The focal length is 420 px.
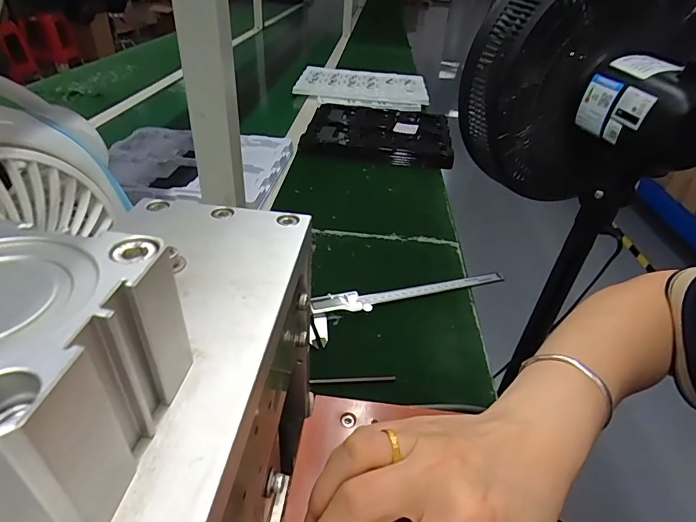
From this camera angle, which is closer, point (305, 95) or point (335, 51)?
point (305, 95)

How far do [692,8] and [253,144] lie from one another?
69.6 cm

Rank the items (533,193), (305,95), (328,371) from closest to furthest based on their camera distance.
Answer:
(328,371), (533,193), (305,95)

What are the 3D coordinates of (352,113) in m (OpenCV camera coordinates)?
(0.011, -0.362, 1.040)

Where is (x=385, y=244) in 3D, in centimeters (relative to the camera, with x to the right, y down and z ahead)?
(5.5, -2.5, 62.8)

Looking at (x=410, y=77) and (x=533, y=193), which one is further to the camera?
(x=410, y=77)

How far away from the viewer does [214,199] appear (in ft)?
1.617

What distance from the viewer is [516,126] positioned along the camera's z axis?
0.649 m

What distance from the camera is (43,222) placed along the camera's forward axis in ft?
1.000

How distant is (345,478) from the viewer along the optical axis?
7.01 inches

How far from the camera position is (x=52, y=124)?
319 mm

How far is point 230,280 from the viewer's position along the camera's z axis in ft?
0.500

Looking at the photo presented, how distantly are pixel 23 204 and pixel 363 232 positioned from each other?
42.6cm

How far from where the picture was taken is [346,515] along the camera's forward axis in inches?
6.46

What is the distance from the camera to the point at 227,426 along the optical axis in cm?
10.7

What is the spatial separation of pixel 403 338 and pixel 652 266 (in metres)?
2.184

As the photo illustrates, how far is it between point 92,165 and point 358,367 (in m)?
0.299

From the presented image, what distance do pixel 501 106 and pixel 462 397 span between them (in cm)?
43.4

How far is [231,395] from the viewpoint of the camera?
0.115 meters

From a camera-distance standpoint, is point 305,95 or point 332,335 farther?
point 305,95

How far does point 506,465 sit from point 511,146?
481 millimetres

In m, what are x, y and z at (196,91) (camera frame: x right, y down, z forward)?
(-0.151, -0.168, 0.423)

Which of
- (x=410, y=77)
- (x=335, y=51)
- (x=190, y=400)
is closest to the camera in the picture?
(x=190, y=400)
